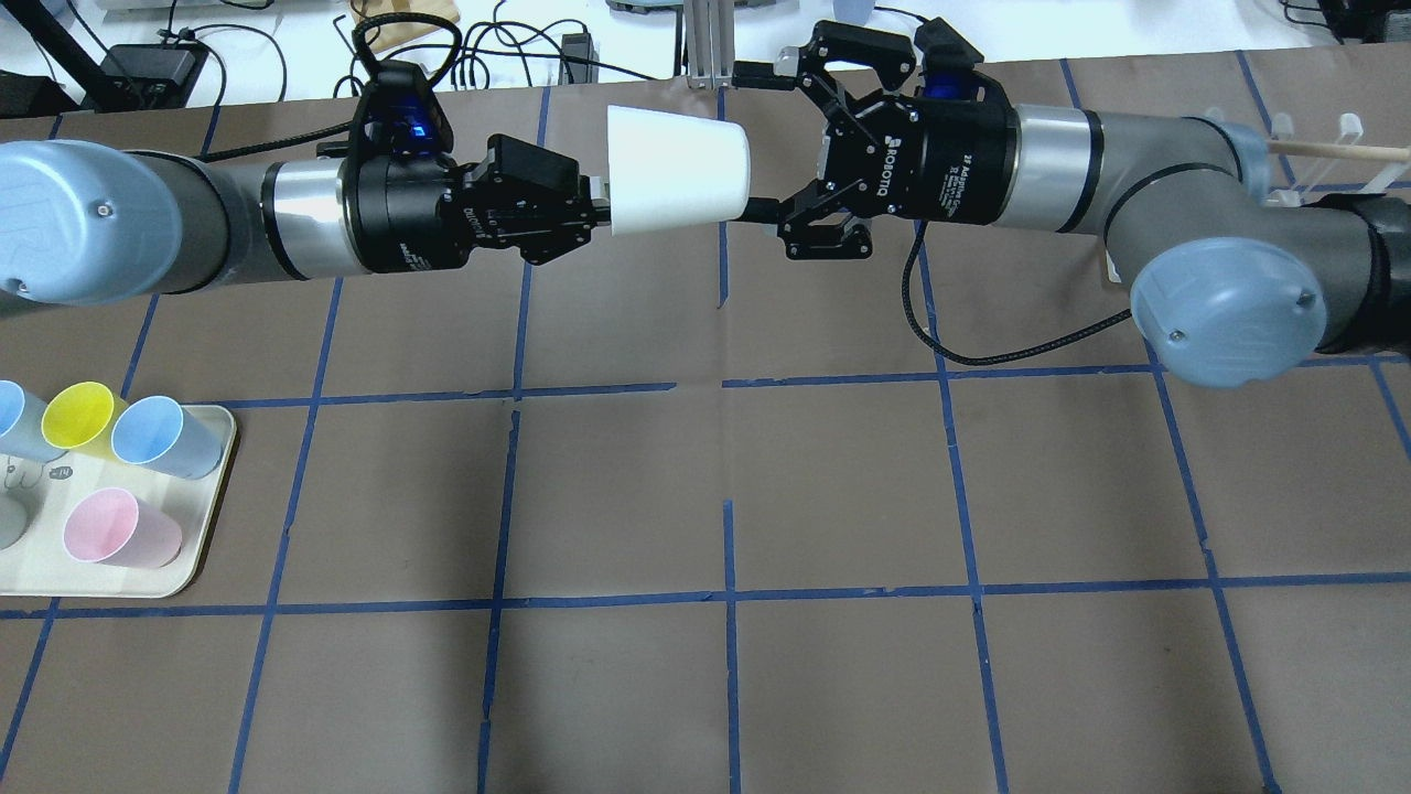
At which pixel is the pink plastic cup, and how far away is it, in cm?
(111, 526), 81.3 cm
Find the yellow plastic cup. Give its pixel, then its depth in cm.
(81, 417), 85.7 cm
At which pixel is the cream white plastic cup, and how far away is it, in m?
(15, 505), 0.855 m
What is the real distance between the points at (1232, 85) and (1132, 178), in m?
0.790
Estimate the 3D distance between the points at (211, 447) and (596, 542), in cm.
44.8
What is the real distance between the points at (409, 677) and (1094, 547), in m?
0.705
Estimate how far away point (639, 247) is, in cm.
96.4
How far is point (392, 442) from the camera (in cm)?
87.5
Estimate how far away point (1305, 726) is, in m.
0.717
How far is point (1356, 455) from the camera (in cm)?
81.0
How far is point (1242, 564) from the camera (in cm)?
77.1
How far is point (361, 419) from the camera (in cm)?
89.3
